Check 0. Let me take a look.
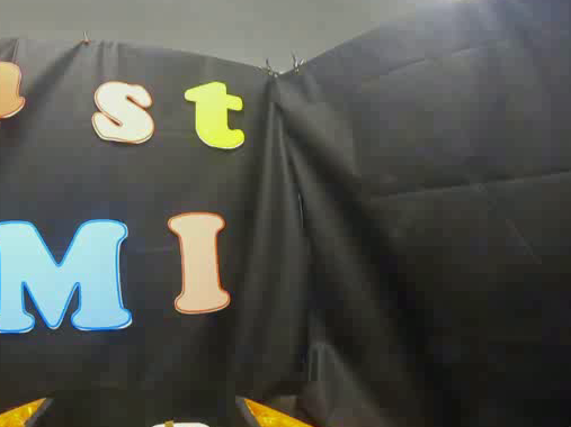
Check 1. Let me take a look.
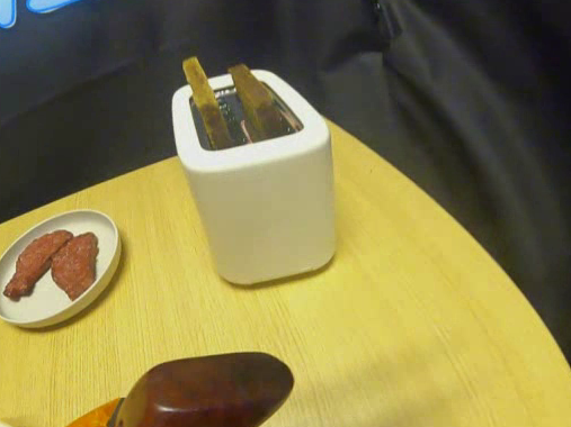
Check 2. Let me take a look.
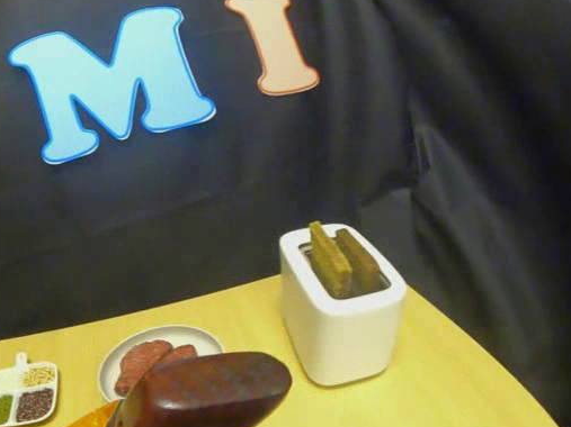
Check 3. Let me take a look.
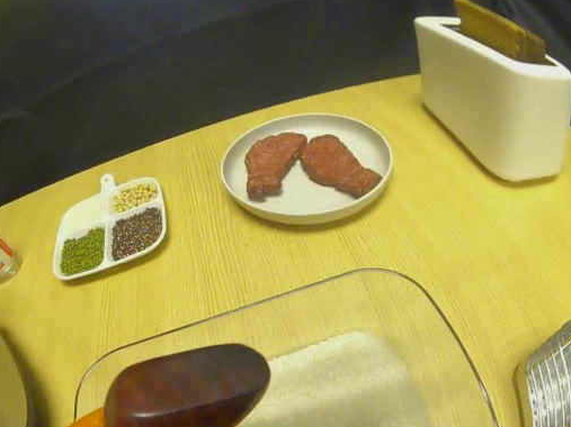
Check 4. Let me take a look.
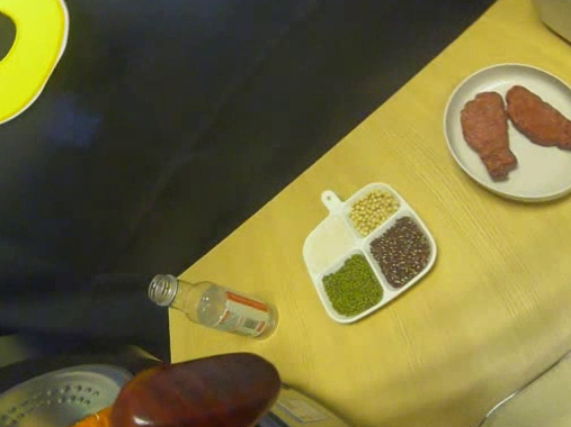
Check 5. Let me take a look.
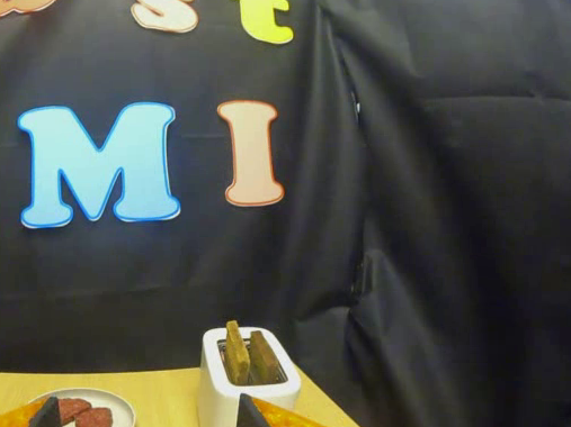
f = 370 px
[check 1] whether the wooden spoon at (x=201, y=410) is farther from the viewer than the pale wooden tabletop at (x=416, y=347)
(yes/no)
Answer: No
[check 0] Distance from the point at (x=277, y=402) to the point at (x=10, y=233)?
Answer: It comes to 92.0 centimetres.
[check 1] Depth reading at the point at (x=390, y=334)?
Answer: Roughly 29.3 centimetres from the viewpoint.
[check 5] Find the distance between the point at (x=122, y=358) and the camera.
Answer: It's about 73.5 centimetres away.
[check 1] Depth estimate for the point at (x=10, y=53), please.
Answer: It's 43.3 centimetres away.
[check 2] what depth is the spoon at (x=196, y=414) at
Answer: Roughly 5.8 centimetres.
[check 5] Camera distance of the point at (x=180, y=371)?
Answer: I'd estimate 67.4 centimetres.
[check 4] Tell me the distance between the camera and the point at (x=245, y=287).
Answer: Around 58.4 centimetres.
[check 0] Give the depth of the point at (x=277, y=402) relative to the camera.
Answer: The point at (x=277, y=402) sits about 95.1 centimetres away.
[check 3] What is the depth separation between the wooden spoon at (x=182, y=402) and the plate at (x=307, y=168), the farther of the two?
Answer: Around 37.5 centimetres, I think.
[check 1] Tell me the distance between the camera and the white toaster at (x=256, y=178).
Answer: The camera is 26.5 centimetres from the white toaster at (x=256, y=178).
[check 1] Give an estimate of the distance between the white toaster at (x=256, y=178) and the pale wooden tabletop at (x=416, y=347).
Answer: Estimated: 20.6 centimetres.
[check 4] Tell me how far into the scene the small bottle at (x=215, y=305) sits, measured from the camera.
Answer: Approximately 43.4 centimetres.
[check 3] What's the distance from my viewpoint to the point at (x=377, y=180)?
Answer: 39.7 centimetres or so.
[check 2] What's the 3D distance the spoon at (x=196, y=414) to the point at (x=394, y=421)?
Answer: I get 44.7 centimetres.
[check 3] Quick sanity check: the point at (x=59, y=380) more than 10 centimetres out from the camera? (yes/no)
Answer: Yes
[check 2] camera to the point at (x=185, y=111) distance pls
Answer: Around 69.8 centimetres.
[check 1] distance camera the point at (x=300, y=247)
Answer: Roughly 32.6 centimetres.
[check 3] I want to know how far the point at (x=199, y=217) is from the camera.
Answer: Depth: 42.0 centimetres.
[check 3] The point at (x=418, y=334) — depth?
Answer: Estimated at 26.7 centimetres.
